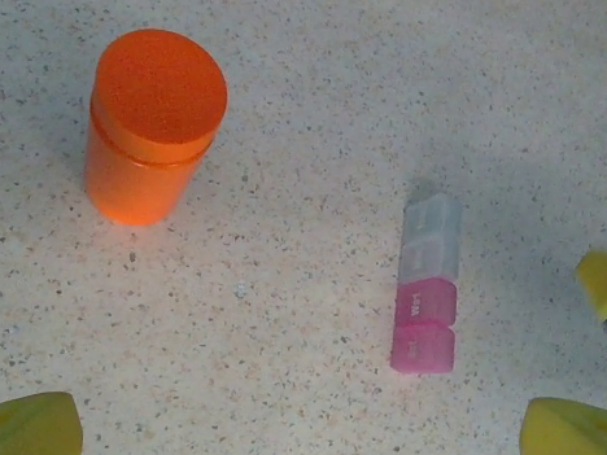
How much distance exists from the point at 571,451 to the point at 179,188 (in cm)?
20.4

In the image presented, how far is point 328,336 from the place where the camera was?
0.312 metres

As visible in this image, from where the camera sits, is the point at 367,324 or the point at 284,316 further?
the point at 367,324

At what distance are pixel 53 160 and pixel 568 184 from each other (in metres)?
0.408

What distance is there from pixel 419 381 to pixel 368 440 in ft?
0.172

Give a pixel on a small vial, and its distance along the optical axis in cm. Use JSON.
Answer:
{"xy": [427, 284], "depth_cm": 32.1}

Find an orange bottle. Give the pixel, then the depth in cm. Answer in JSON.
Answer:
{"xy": [153, 122], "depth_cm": 18.8}

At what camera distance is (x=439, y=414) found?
1.075 feet

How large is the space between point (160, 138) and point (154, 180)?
1.33 inches

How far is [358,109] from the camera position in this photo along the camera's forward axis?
372mm

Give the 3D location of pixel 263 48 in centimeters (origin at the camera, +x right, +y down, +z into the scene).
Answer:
(-2.8, -12.4, 35.2)

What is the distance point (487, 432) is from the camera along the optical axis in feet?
1.113

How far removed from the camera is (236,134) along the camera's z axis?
32.5 cm

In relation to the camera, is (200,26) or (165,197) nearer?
(165,197)

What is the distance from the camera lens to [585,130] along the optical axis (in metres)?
0.478

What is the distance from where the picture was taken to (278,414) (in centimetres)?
28.5

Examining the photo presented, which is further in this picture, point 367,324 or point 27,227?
point 367,324

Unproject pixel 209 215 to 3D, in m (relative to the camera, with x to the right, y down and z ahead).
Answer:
(-0.056, -0.007, 0.302)

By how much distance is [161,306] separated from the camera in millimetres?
275
